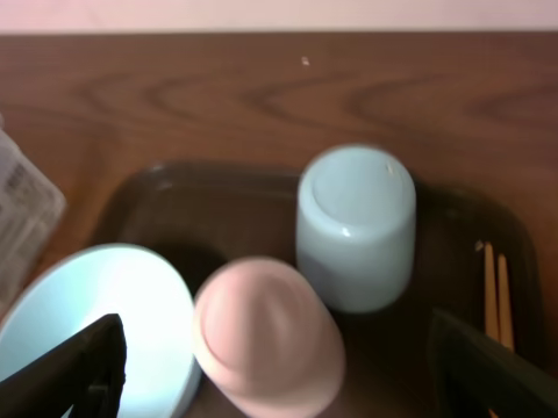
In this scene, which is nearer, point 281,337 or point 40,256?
point 281,337

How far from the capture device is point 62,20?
1.502ft

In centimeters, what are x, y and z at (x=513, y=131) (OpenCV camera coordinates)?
(18.3, -6.0, 29.1)

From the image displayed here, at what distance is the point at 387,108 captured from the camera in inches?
12.76

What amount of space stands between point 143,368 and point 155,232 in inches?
3.89

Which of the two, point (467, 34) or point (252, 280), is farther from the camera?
point (467, 34)

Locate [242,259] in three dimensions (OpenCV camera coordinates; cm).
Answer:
(-2.6, 3.6, 26.7)

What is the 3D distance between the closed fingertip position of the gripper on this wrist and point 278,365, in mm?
60

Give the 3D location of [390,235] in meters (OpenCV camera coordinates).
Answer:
(0.053, 0.012, 0.179)

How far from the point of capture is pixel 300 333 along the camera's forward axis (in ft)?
0.499

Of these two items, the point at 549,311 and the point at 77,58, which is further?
the point at 77,58

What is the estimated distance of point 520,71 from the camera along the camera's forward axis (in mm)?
322

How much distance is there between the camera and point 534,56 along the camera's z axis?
1.079 feet

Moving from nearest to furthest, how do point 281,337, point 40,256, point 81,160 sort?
point 281,337 → point 40,256 → point 81,160

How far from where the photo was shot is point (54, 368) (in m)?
0.067

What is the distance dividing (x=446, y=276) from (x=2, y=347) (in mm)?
263

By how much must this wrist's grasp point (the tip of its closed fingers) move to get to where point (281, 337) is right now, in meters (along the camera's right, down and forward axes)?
(0.001, 0.018, 0.058)

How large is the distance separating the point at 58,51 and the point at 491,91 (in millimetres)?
479

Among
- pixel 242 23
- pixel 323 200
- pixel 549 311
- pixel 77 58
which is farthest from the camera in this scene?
pixel 77 58

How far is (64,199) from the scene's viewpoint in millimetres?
321

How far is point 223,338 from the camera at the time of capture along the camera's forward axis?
15.5 cm

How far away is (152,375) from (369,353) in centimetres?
13.3

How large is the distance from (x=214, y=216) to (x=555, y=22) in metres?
0.346

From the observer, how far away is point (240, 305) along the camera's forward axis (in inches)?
6.31

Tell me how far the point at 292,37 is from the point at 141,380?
0.346 metres

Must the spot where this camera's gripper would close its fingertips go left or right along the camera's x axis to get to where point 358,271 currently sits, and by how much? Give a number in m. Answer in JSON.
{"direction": "right", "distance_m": 0.042}

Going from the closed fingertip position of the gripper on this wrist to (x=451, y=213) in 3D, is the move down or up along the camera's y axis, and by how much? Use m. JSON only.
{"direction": "up", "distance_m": 0.032}
